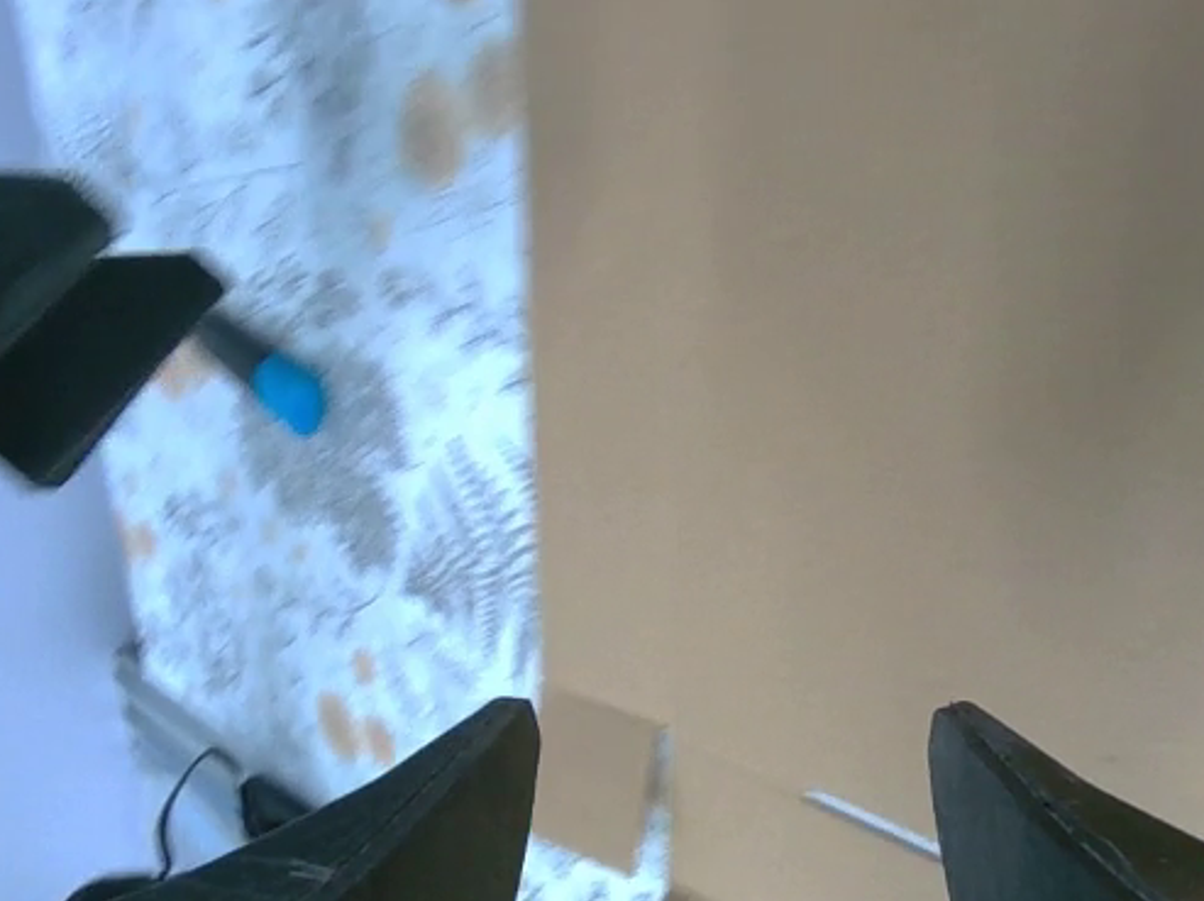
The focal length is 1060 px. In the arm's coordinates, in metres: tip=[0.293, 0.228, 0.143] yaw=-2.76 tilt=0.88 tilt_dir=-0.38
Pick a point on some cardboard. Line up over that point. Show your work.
Cardboard: pixel (1149, 340)
Going straight down, the gripper lands at: (1121, 531)
Error right in the image ≈ 0.001 m
Error up in the image ≈ 0.044 m
Image right, in the arm's axes = (cos(yaw), sin(yaw)) = (cos(-2.76), sin(-2.76)) = (-0.928, -0.372)
Image up, in the arm's axes = (-sin(yaw), cos(yaw)) = (0.372, -0.928)
Move = error right * image right + error up * image up = 0.001 * (-0.928, -0.372) + 0.044 * (0.372, -0.928) = (0.015, -0.041) m
Target = tip + move = (0.293, 0.228) + (0.015, -0.041) = (0.308, 0.187) m
Distance to move = sqrt(0.015^2 + (-0.041)^2) = 0.044 m
Already lined up (within 0.02 m)? 0.044 >= 0.02, so no
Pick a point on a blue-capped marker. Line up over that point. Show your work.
Blue-capped marker: pixel (284, 384)
Going straight down, the gripper lands at: (1121, 531)
Error right in the image ≈ -0.366 m
Error up in the image ≈ 0.008 m
Image right, in the arm's axes = (cos(yaw), sin(yaw)) = (cos(-2.76), sin(-2.76)) = (-0.928, -0.372)
Image up, in the arm's axes = (-sin(yaw), cos(yaw)) = (0.372, -0.928)
Move = error right * image right + error up * image up = -0.366 * (-0.928, -0.372) + 0.008 * (0.372, -0.928) = (0.343, 0.129) m
Target = tip + move = (0.293, 0.228) + (0.343, 0.129) = (0.636, 0.357) m
Distance to move = sqrt(0.343^2 + 0.129^2) = 0.366 m
Already lined up (within 0.02 m)? 0.366 >= 0.02, so no
